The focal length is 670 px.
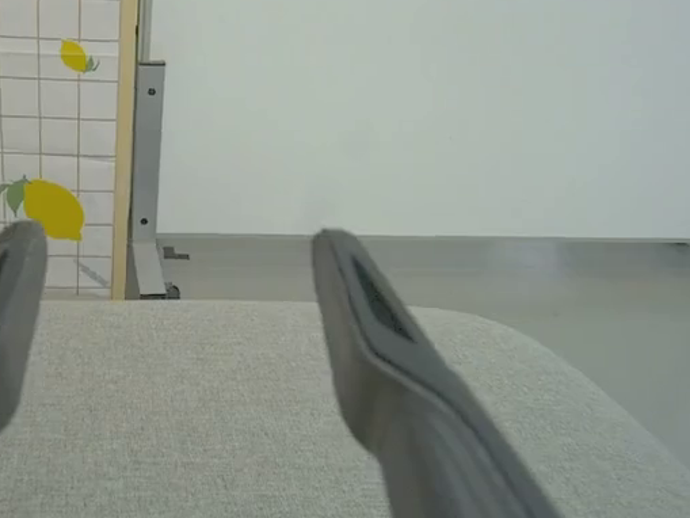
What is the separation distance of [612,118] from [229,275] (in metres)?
0.670

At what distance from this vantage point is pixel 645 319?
1.236 metres

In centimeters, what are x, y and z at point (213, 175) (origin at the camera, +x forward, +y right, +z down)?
(104.3, -20.3, -13.0)

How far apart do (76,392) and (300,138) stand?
783 millimetres

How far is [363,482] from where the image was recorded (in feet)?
1.063

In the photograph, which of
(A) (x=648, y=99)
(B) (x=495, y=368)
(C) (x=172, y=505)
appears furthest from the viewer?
(A) (x=648, y=99)

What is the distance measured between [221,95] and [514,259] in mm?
650

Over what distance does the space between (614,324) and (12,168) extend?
3.130 feet

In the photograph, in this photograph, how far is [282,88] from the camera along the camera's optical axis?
100.9 cm

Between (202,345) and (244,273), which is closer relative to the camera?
(202,345)

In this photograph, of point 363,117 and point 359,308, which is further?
point 363,117

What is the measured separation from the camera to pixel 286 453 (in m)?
0.326

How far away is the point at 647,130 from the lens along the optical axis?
124.5 centimetres

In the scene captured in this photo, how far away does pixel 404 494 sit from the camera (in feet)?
0.267

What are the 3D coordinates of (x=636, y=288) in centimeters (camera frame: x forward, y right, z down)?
(133.4, 48.4, 4.3)

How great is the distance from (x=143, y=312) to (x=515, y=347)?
0.812ft

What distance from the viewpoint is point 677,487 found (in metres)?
0.401

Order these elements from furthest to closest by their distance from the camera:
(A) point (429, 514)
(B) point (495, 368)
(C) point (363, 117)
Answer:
(C) point (363, 117), (B) point (495, 368), (A) point (429, 514)

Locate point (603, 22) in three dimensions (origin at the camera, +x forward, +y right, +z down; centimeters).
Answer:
(112.3, 38.7, -36.5)

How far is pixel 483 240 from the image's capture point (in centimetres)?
126.3

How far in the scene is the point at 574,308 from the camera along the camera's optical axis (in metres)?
1.237

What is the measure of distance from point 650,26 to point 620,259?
451 millimetres

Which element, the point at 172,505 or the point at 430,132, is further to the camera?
the point at 430,132
